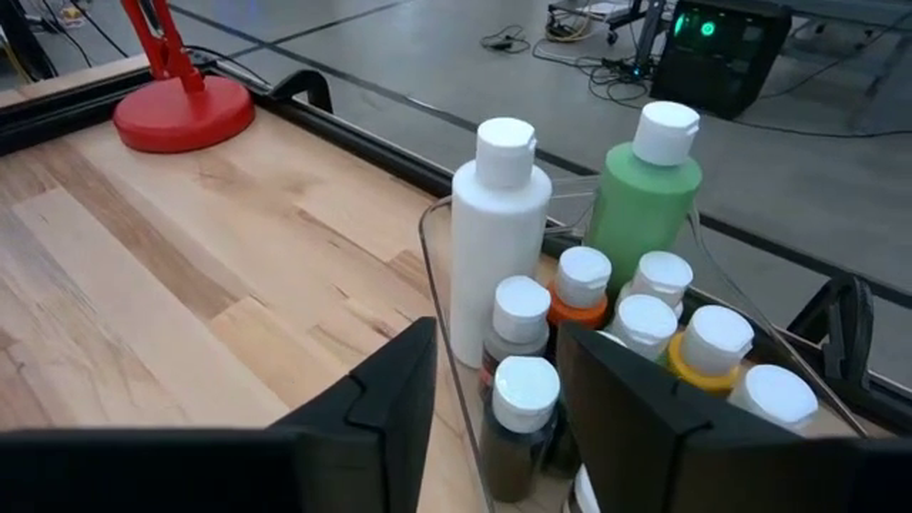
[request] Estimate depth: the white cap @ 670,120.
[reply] 22.0 centimetres
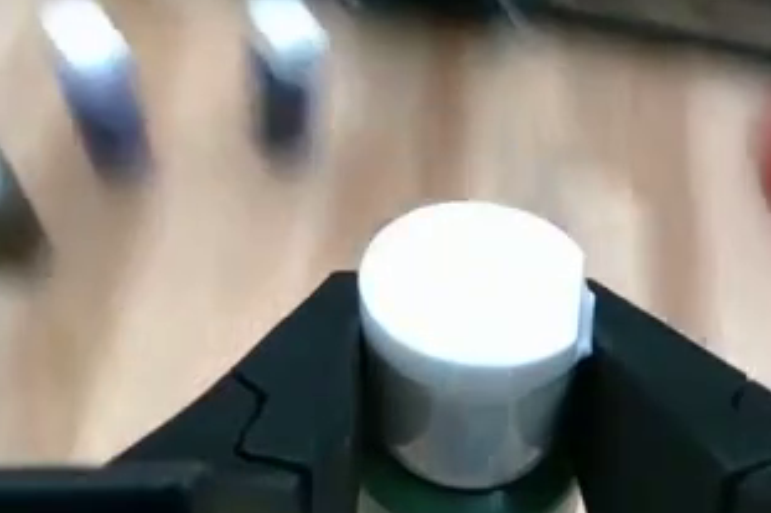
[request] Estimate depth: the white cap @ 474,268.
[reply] 9.3 centimetres
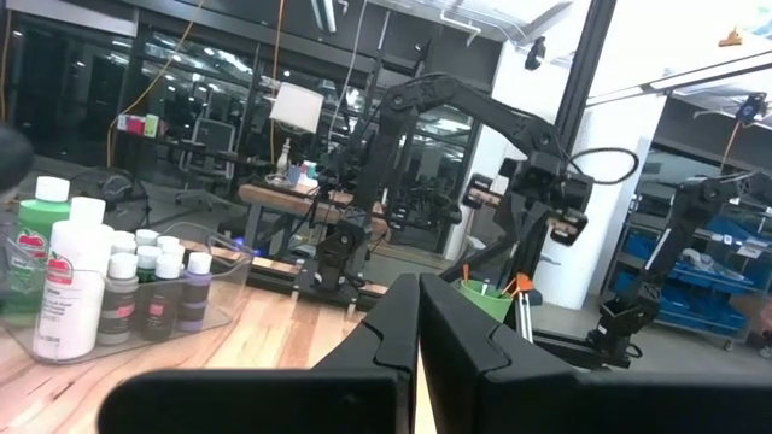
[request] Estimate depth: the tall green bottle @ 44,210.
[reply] 41.0 centimetres
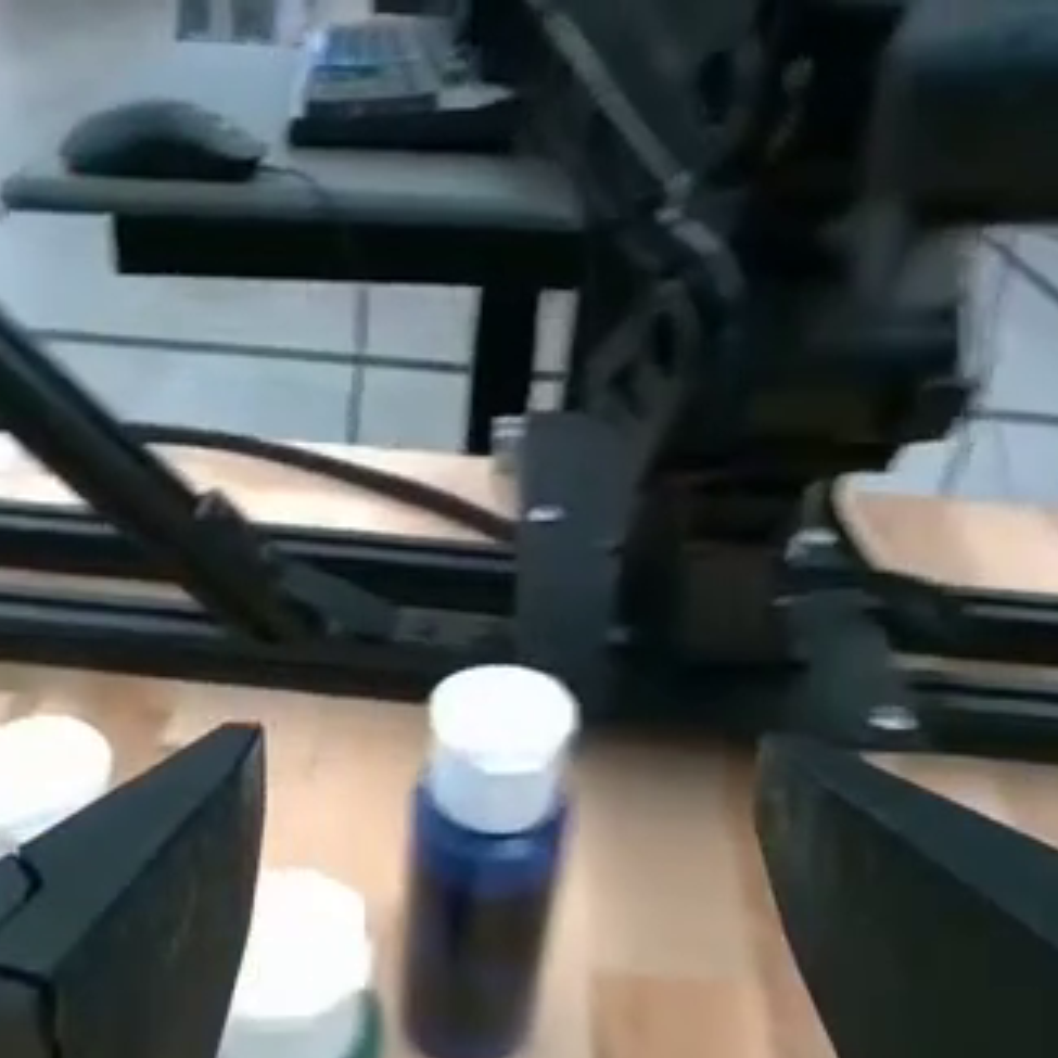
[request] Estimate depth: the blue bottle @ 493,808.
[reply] 20.5 centimetres
